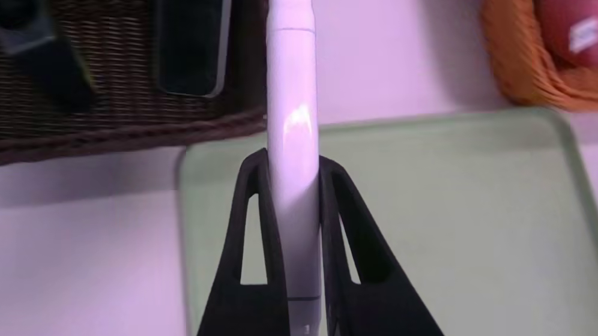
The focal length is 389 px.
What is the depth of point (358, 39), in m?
0.409
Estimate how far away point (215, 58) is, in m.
0.324
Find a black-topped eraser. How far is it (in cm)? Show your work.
Pixel: (49, 60)
Edge pixels: (2, 49), (51, 18)
Apparent size = √((51 - 2)² + (49 - 18)²) = 58 px
Actual size ≈ 3.9 cm
Distance = focal length × actual size / apparent size = 389 × 3.9 / 58 = 26.2 cm
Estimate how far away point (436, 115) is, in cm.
38.8
